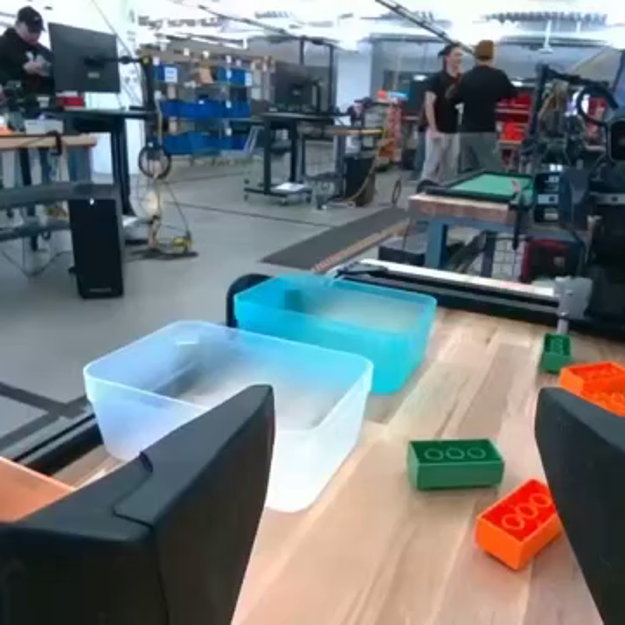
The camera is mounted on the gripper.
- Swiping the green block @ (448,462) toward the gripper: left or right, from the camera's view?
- Left.
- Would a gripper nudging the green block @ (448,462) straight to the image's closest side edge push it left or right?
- Right.
